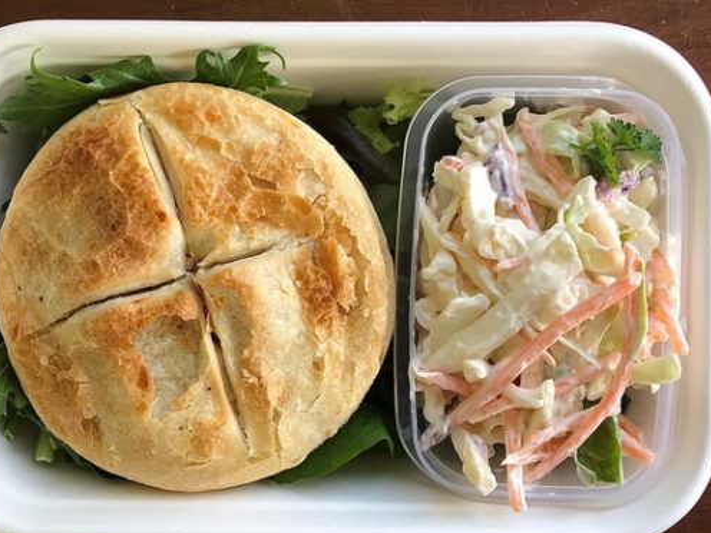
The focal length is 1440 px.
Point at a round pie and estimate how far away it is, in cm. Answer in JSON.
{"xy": [191, 287], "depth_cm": 39.1}
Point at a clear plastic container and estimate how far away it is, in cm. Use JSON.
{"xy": [407, 244], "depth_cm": 40.9}
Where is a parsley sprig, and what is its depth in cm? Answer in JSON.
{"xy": [615, 145], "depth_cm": 39.7}
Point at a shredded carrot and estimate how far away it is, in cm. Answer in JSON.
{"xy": [604, 404], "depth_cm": 39.5}
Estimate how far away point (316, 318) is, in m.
0.39
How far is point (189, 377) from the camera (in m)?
0.39
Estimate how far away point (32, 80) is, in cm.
39.9
